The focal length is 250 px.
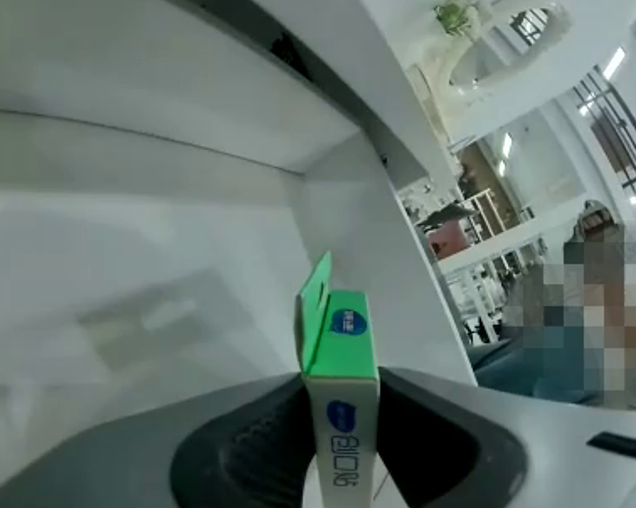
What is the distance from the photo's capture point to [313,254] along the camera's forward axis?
246mm

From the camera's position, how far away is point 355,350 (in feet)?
0.308

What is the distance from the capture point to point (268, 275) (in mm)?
195

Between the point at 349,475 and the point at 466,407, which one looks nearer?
the point at 466,407

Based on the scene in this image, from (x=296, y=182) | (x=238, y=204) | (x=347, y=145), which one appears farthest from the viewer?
(x=296, y=182)

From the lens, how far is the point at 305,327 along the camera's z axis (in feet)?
0.319

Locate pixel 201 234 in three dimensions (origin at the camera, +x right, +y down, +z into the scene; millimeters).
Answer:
(-78, -13, 162)

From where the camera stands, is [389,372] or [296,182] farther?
[296,182]

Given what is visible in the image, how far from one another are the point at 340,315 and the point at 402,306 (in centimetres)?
12.3

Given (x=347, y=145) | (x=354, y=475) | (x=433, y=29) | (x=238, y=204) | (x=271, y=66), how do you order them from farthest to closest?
1. (x=433, y=29)
2. (x=347, y=145)
3. (x=238, y=204)
4. (x=271, y=66)
5. (x=354, y=475)

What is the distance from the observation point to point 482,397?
61 millimetres

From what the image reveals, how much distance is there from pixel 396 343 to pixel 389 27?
0.888 m

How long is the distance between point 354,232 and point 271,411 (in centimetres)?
19.0

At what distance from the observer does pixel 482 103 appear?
1222 mm

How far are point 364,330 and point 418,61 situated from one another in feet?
2.961

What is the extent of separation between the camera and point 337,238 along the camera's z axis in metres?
0.249

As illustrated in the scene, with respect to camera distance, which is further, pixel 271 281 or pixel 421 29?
pixel 421 29

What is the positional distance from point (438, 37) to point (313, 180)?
77.7 centimetres

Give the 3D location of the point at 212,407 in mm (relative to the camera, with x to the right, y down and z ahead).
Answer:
(-31, 45, 65)

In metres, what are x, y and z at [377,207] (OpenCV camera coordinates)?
(0.054, -0.042, 0.224)

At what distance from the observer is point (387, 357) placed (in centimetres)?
22.2

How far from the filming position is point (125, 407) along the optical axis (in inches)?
3.49

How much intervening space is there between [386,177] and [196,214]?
15.9 centimetres
